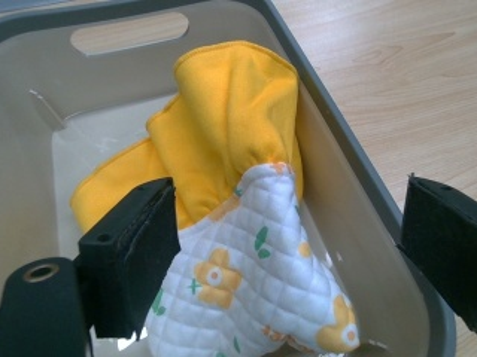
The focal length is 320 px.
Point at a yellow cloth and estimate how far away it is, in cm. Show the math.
Position in the image: (222, 130)
Endpoints: (179, 58), (188, 226)
Size in the image = sqrt((188 - 179)^2 + (226 - 58)^2) = 168 px
True size: about 9.3 cm
Distance = focal length * true size / size in the image = 320 * 9.3 / 168 = 17.7 cm
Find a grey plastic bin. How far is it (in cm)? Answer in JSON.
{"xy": [27, 84], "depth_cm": 22.7}
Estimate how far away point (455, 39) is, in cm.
34.6
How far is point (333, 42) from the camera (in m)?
0.334
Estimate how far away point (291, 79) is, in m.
0.186
